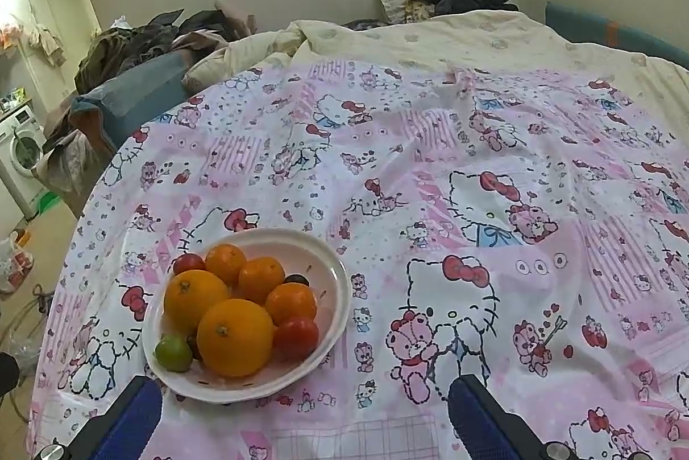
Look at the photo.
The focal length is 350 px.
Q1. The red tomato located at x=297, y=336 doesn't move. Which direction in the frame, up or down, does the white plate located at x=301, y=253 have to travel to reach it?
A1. down

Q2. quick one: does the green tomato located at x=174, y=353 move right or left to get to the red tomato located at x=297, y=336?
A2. right

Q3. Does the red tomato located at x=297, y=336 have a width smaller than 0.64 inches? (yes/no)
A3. no

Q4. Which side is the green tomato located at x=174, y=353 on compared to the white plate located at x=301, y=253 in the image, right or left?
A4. left

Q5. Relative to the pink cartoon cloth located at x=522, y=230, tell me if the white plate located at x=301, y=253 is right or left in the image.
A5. left

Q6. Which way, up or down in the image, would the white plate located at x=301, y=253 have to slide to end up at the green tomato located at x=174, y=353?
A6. down

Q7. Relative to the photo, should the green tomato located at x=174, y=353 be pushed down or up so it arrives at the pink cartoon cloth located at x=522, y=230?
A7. up

